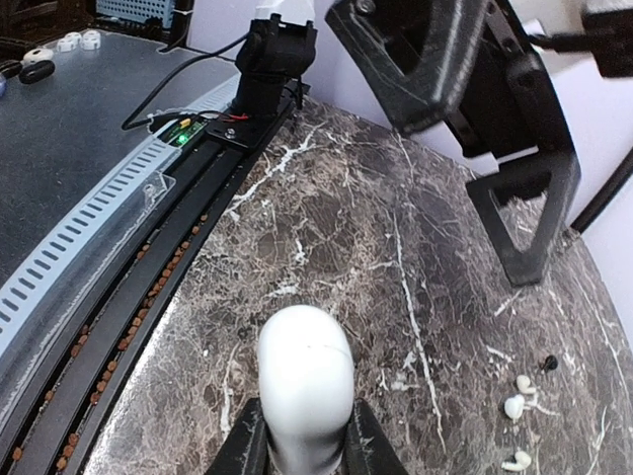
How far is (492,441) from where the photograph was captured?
24.5 cm

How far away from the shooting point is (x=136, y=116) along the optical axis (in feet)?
1.26

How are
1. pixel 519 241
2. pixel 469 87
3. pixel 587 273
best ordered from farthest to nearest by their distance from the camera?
pixel 587 273, pixel 519 241, pixel 469 87

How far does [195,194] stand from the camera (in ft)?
1.09

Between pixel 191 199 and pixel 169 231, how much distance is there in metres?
0.05

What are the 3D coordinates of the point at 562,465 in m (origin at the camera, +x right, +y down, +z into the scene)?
(0.254, 0.231, 0.240)

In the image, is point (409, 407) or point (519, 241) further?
point (519, 241)

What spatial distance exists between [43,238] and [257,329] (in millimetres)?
199

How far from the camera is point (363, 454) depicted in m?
0.07

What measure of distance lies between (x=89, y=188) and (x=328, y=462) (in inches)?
12.58

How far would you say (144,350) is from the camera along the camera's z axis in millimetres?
212

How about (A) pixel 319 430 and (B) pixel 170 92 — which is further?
(B) pixel 170 92

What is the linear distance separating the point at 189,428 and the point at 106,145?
1.019ft

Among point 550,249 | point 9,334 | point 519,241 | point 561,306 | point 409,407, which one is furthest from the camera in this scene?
point 519,241

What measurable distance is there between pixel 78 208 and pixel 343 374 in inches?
11.71

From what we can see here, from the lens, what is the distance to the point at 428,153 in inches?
23.69

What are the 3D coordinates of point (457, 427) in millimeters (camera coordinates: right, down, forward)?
(120, 159, 246)

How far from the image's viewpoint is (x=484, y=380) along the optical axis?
0.950 ft

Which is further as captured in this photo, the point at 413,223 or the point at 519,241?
the point at 519,241

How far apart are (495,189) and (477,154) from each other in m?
0.03

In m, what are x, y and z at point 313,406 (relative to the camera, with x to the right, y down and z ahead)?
(0.000, 0.038, 0.071)

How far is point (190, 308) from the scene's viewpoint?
0.25 m

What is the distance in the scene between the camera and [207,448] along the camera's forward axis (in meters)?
0.18
